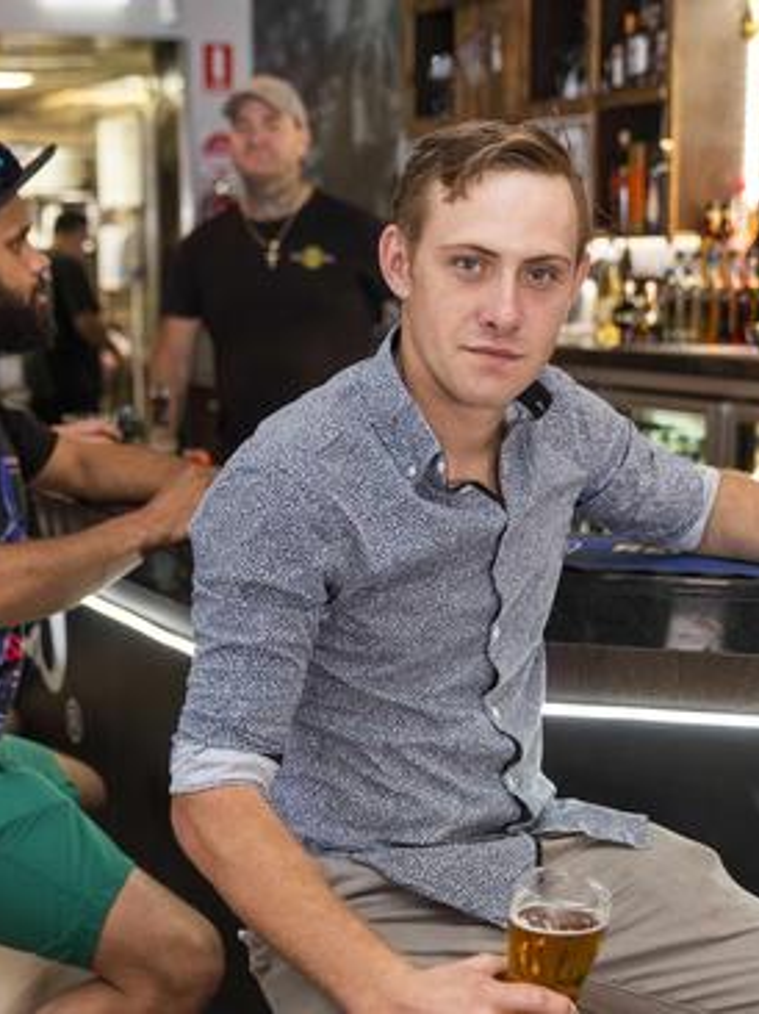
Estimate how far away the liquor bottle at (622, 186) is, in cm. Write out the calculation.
Endpoints: (624, 128), (621, 231)
Physical span ≈ 38.1 cm
Apparent span = sqrt((624 - 621)^2 + (231 - 128)^2) = 103 px
Focal length ≈ 1660 px
Distance = focal length * physical span / apparent span = 1660 * 38.1 / 103 = 614.0 cm
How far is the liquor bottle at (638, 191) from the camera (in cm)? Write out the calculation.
Endpoints: (639, 142), (639, 230)
Physical span ≈ 31.8 cm
Apparent span = 230 - 142 = 88 px
Distance = focal length * physical span / apparent span = 1660 * 31.8 / 88 = 599.9 cm
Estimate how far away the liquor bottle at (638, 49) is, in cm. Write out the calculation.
Endpoints: (638, 11), (638, 85)
Physical span ≈ 26.0 cm
Apparent span = 85 - 11 = 74 px
Distance = focal length * physical span / apparent span = 1660 * 26.0 / 74 = 583.2 cm
